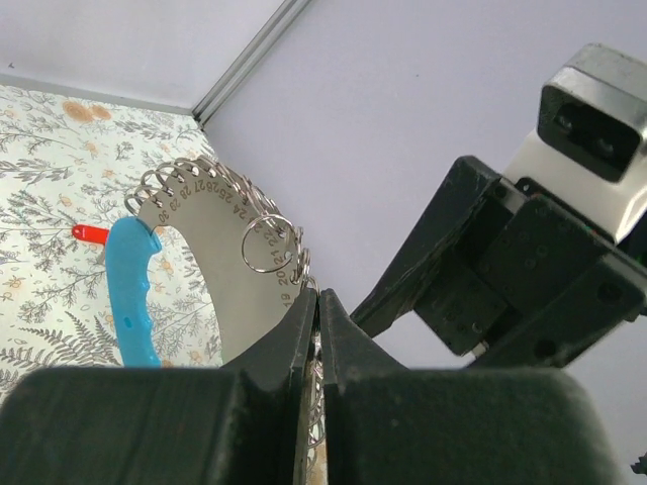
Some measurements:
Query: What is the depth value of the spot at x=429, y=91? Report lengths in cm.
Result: 66.8 cm
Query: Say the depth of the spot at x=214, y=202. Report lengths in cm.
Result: 15.9 cm
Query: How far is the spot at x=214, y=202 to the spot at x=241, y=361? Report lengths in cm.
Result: 9.1 cm
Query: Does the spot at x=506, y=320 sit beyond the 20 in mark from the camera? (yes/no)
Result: No
